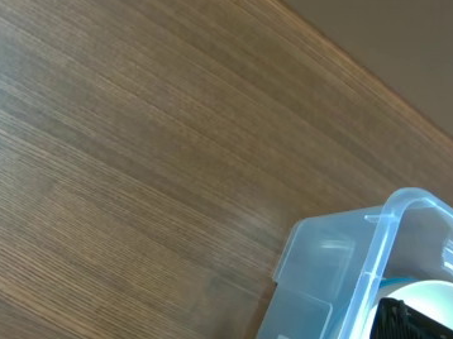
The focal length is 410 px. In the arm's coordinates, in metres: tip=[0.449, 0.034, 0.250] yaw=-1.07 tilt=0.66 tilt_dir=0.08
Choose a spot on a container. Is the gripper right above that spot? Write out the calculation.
Container: pixel (409, 239)
Where the gripper would land: (80, 254)
Offset right in the picture ≈ 0.256 m
Offset up in the picture ≈ 0.014 m
Picture right, in the arm's axes = (cos(yaw), sin(yaw)) = (cos(-1.07), sin(-1.07)) = (0.480, -0.877)
Picture up, in the arm's axes = (-sin(yaw), cos(yaw)) = (0.877, 0.480)
Move = offset right × picture right + offset up × picture up = 0.256 × (0.480, -0.877) + 0.014 × (0.877, 0.480) = (0.135, -0.218) m
Target = tip + move = (0.449, 0.034) + (0.135, -0.218) = (0.584, -0.184) m
Distance to move = √(0.135² + (-0.218)²) = 0.256 m
Lined up (within 0.02 m)? 0.256 ≥ 0.02, so no
